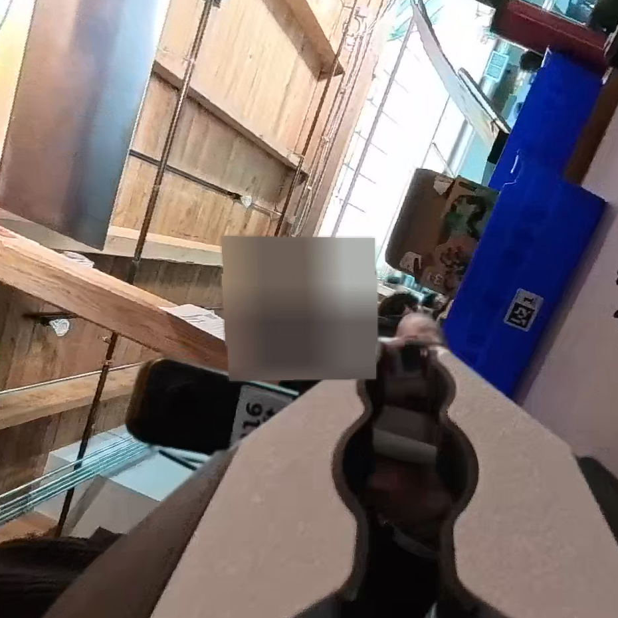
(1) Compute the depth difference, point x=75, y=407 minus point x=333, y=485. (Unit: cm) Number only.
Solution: 431.5
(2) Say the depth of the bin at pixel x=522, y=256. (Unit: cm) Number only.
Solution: 54.0
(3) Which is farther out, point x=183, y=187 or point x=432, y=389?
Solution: point x=183, y=187
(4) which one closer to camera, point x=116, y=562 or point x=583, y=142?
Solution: point x=116, y=562
